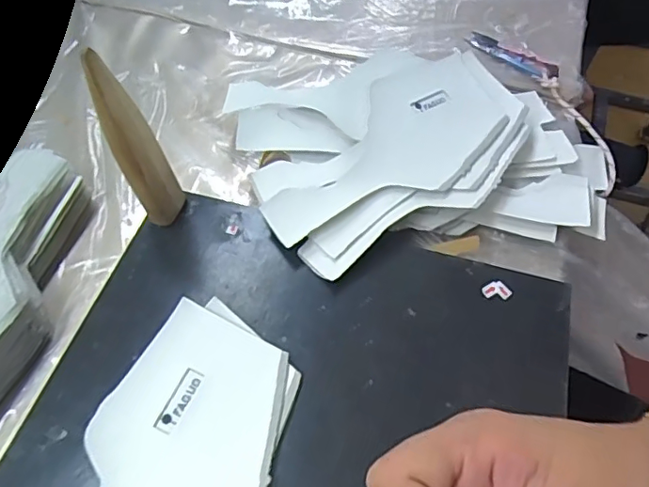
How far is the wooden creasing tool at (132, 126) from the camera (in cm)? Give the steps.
Edge pixels: (85, 48), (172, 222)
Real size across the view ~ 12.3 cm
Size in pixels = sqrt((172 - 85)**2 + (222 - 48)**2) = 195 px
Focal length ~ 540 px
Depth = focal length * real size / size in pixels = 540 * 12.3 / 195 = 34.1 cm
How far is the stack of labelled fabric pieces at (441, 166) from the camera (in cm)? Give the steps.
Edge pixels: (259, 207), (611, 154)
Real size across the view ~ 28.5 cm
Size in pixels = sqrt((611 - 259)**2 + (207 - 154)**2) = 356 px
Depth = focal length * real size / size in pixels = 540 * 28.5 / 356 = 43.2 cm
